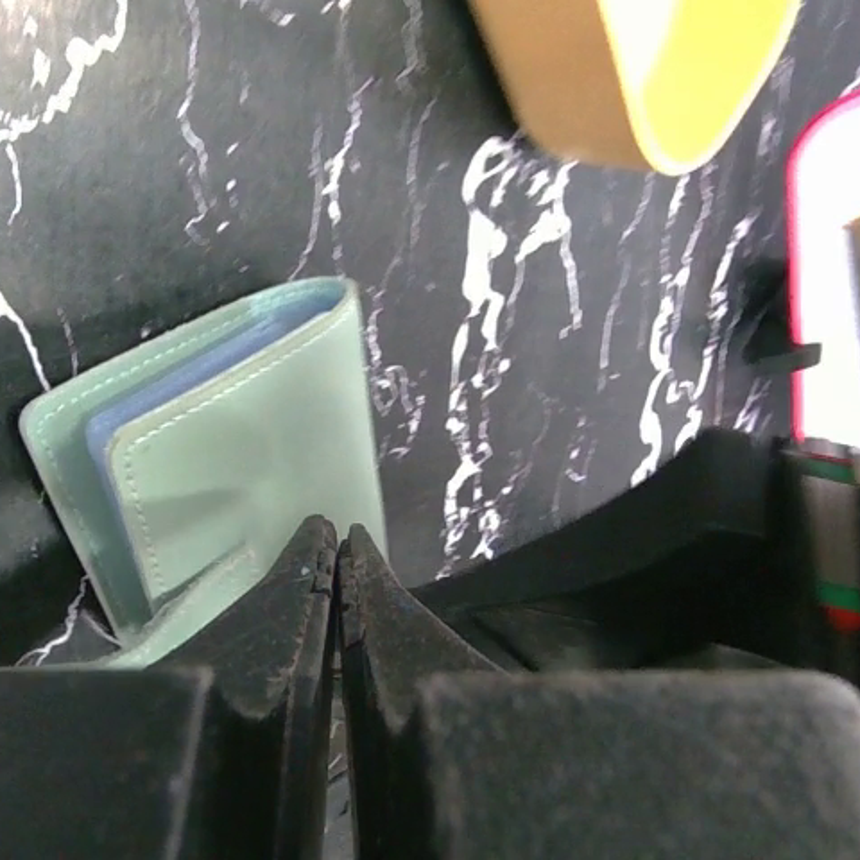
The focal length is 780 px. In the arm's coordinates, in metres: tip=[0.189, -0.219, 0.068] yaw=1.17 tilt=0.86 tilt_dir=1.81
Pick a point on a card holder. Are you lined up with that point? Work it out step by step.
Card holder: pixel (199, 443)
Spot straight below the gripper: (247, 481)
Offset right in the image ≈ -0.012 m
Offset up in the image ≈ 0.013 m
Image right, in the arm's axes = (cos(yaw), sin(yaw)) = (cos(1.17), sin(1.17)) = (0.390, 0.921)
Image up, in the arm's axes = (-sin(yaw), cos(yaw)) = (-0.921, 0.390)
Move = offset right · image right + offset up · image up = -0.012 · (0.390, 0.921) + 0.013 · (-0.921, 0.390) = (-0.017, -0.006) m
Target = tip + move = (0.189, -0.219) + (-0.017, -0.006) = (0.172, -0.225) m
Length of the move = √((-0.017)² + (-0.006)²) = 0.018 m
Lined up (within 0.02 m)? 0.018 < 0.02, so yes
